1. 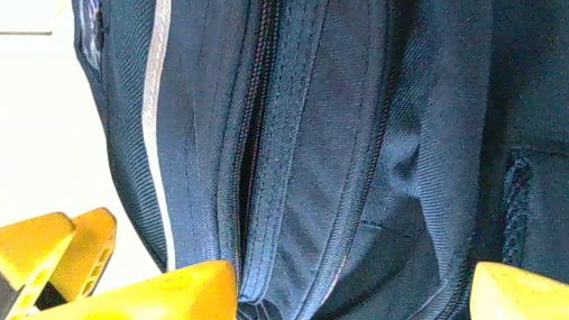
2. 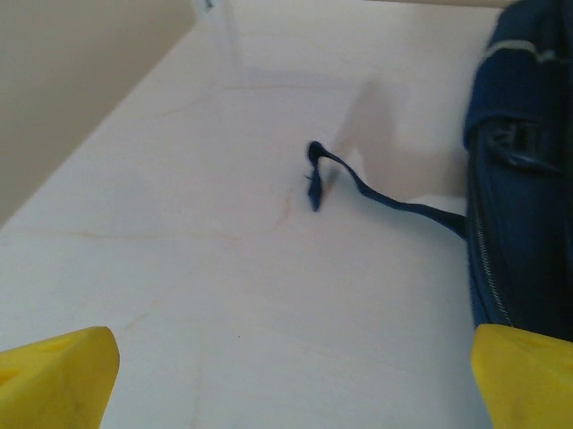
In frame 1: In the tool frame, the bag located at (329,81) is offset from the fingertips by 0.8 cm left, 2.3 cm up and 5.9 cm forward.
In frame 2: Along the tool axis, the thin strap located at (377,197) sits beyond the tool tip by 12.9 cm.
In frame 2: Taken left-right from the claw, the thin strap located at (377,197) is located 5.2 cm right.
